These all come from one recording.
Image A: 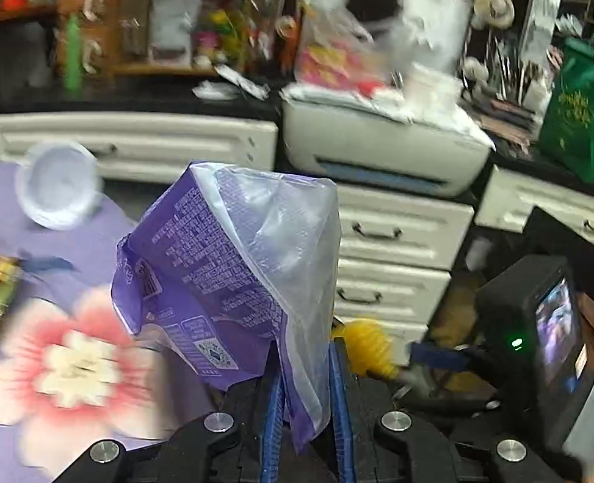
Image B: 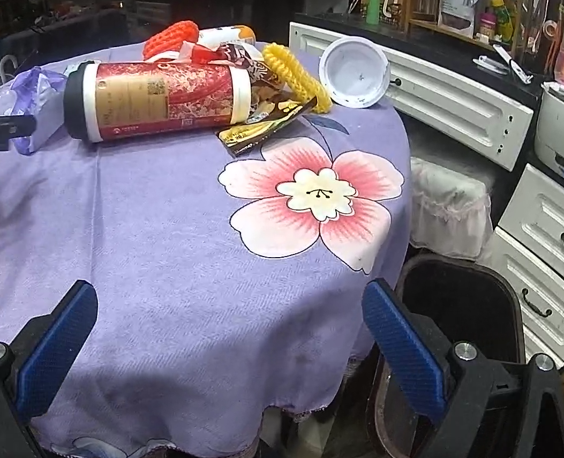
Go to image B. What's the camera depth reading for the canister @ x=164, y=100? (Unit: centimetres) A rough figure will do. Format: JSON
{"estimate_cm": 27}
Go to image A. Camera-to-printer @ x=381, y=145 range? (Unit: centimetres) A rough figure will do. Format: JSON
{"estimate_cm": 67}
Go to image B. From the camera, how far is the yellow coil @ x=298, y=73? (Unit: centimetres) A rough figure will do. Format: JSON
{"estimate_cm": 34}
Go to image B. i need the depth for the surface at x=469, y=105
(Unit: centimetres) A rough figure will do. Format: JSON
{"estimate_cm": 62}
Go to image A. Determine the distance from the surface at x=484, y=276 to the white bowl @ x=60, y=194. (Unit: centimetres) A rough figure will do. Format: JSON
{"estimate_cm": 122}
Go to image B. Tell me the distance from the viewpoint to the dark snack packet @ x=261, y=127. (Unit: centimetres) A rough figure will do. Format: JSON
{"estimate_cm": 31}
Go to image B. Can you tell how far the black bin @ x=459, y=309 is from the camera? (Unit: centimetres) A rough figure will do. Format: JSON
{"estimate_cm": 47}
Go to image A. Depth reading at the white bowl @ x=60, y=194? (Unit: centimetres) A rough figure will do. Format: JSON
{"estimate_cm": 35}
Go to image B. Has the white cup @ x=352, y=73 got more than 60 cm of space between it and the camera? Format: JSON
{"estimate": false}
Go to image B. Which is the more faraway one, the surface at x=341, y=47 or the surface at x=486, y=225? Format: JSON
{"estimate": "surface at x=486, y=225"}
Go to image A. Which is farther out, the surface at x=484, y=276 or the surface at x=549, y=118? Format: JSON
{"estimate": "surface at x=484, y=276"}
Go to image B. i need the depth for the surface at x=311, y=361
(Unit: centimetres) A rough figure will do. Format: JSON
{"estimate_cm": 23}
